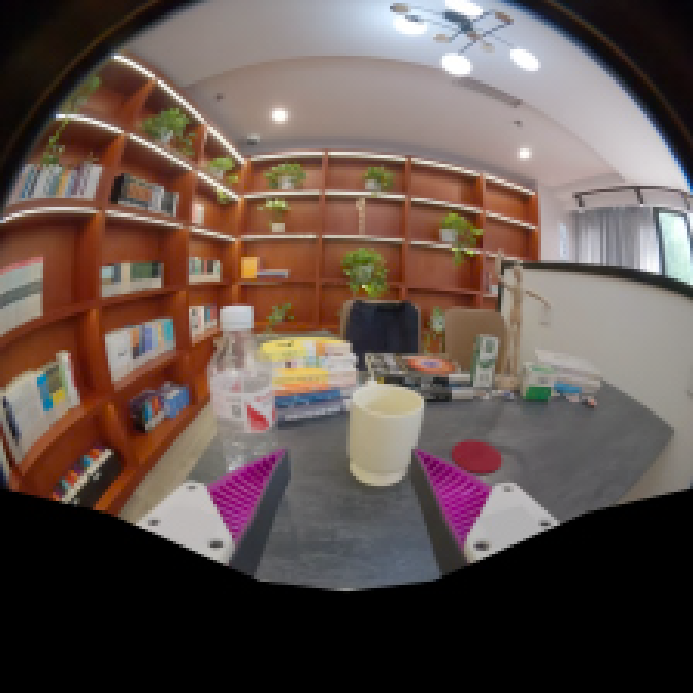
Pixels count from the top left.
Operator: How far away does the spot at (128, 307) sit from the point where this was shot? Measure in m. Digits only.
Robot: 1.24
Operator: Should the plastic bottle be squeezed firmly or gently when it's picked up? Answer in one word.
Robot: Gently
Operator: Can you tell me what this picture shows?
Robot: A gripper with purple ribbed fingers reaches over a dark grey table holding a cream cup, a plastic bottle, a red disc and stacks of books, with wooden bookshelves and green plants behind.
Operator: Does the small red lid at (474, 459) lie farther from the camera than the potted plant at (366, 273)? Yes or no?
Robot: No.
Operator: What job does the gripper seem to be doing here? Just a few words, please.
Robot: Probably picking up the cup
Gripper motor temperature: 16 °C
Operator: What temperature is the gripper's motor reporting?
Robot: The gripper motor is reporting 16 °C.
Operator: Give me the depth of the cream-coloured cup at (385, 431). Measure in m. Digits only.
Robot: 0.28
